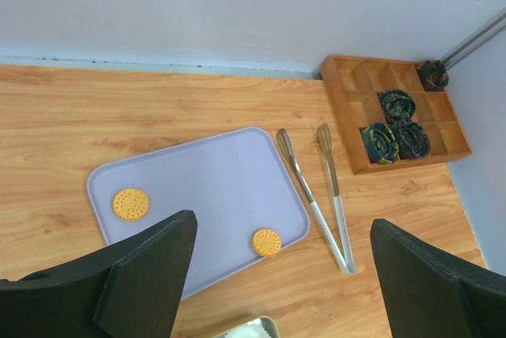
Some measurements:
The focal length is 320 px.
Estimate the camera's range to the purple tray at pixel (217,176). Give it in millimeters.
536

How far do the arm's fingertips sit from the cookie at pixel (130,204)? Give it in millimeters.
380

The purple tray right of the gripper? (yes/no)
No.

